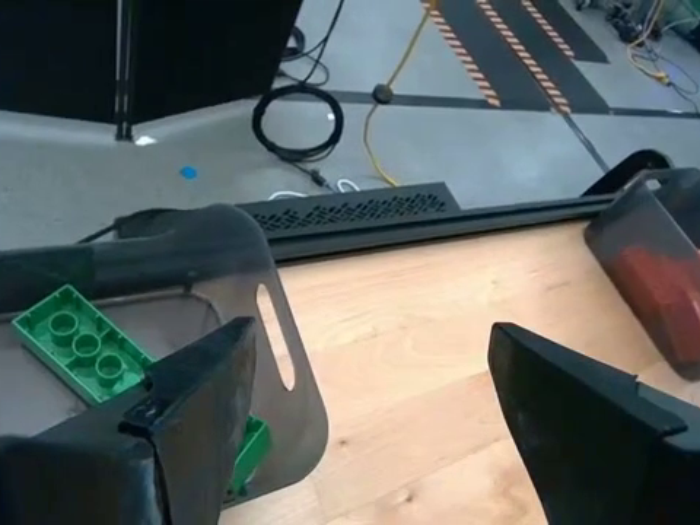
How far do I need to slide sideways to line up with the green block at x=80, y=339? left 0.139m
Along the gripper's pointing direction, would the green block at x=80, y=339 lie beyond a 0.06m advance? (yes/no) yes
